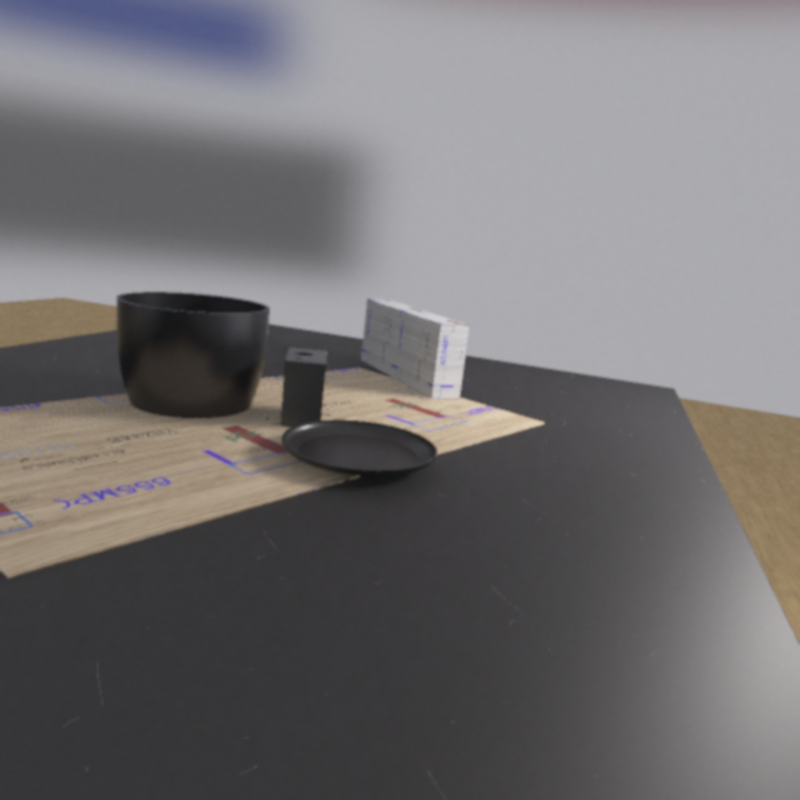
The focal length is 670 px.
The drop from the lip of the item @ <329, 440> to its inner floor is 1.0 cm.
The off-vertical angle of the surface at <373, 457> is 90°.
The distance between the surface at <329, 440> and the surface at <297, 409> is 5.7 cm.
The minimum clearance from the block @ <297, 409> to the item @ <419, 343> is 16.6 cm.
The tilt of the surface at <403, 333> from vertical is 0°.
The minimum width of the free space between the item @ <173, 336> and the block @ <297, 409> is 2.3 cm.
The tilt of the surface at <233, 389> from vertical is 11°.
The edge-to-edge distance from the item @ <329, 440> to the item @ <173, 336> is 8.4 cm.
